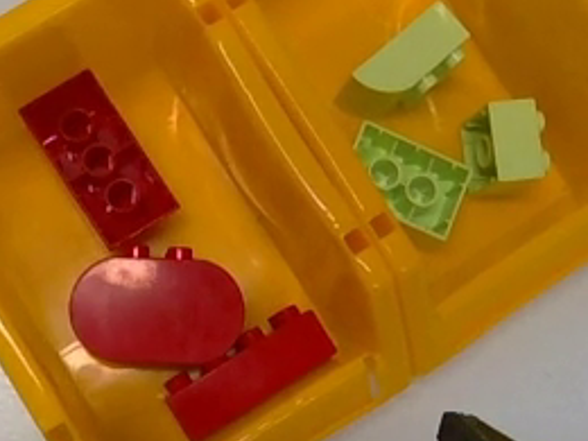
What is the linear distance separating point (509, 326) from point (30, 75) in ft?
0.704

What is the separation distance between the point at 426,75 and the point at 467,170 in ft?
0.130

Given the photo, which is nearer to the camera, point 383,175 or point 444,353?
point 444,353

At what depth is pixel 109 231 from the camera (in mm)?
332

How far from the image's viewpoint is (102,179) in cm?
33.5

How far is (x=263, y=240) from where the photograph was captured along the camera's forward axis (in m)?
0.357

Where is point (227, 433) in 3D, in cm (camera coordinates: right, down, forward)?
(-2.4, 7.6, 30.9)

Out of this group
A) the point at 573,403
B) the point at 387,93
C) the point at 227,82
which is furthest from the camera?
the point at 573,403

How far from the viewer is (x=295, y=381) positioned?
320 mm

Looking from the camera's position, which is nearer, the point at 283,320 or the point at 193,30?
the point at 193,30

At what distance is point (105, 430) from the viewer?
0.330m

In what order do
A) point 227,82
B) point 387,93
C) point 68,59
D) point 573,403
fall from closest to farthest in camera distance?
1. point 227,82
2. point 68,59
3. point 387,93
4. point 573,403

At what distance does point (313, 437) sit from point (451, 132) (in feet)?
0.467

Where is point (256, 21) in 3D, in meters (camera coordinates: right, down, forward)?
(-0.013, -0.064, 0.297)

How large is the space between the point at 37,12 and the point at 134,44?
56mm

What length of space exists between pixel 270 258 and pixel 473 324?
83mm

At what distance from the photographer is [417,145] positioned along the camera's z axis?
0.354 metres

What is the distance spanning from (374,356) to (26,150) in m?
0.157

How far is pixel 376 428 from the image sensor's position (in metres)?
0.357

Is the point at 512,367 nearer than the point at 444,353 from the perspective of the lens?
No

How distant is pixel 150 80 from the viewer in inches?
14.34

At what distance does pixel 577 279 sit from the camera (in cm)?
38.4

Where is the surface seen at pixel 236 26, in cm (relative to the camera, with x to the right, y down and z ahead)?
(-1.9, -6.2, 29.6)
